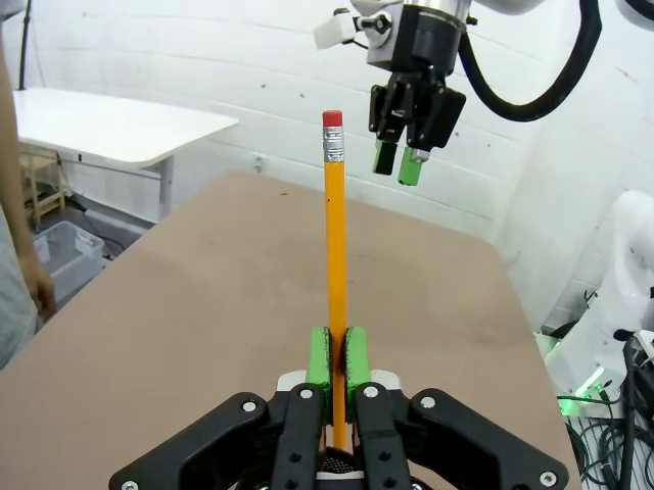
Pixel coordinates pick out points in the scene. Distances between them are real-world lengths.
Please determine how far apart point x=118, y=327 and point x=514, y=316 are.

0.548m

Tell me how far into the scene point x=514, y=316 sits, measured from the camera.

0.527m

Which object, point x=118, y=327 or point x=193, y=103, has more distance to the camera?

point x=193, y=103

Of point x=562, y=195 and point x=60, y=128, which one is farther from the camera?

point x=562, y=195

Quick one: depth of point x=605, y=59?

1.076m

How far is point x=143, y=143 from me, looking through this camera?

0.772m

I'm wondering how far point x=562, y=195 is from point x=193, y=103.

1.736m

